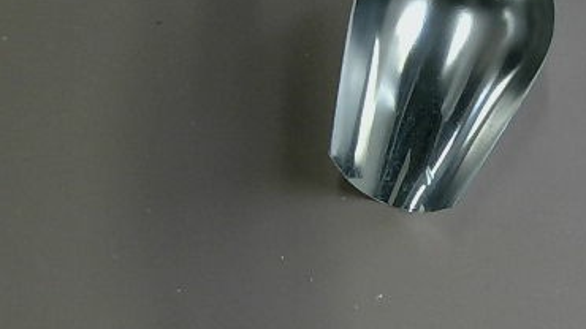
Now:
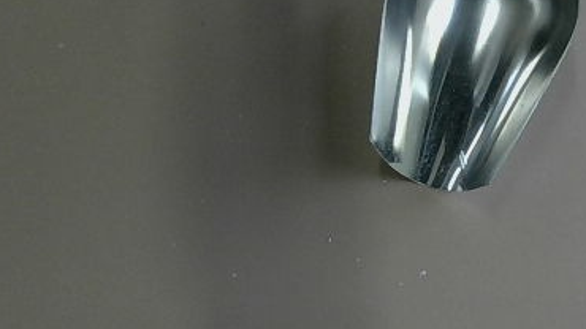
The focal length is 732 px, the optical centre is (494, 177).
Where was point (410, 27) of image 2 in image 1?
[378, 38]
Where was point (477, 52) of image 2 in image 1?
[447, 68]
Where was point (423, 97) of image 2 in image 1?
[388, 111]
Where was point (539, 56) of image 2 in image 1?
[511, 75]
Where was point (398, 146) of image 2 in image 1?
[359, 162]
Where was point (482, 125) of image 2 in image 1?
[448, 144]
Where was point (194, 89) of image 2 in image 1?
[145, 91]
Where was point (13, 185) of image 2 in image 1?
out of view
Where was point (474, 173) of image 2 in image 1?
[438, 193]
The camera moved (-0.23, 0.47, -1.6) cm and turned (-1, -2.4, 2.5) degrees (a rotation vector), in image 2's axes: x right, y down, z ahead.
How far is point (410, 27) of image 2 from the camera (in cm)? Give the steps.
Same point in image 1: (378, 38)
Lens distortion: small
Corrected for the turn = (378, 38) rotated by (1, 2.4, -2.5) degrees = (403, 30)
Shift in x = 403 − 410 = -7 px, too small to triangulate
Depth ≈ 37.3 cm
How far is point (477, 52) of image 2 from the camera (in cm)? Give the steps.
Same point in image 1: (447, 68)
Lens distortion: small
Corrected for the turn = (447, 68) rotated by (1, 2.4, -2.5) degrees = (473, 57)
Shift in y = 57 − 52 = 5 px, too small to triangulate
Depth ≈ 38.0 cm
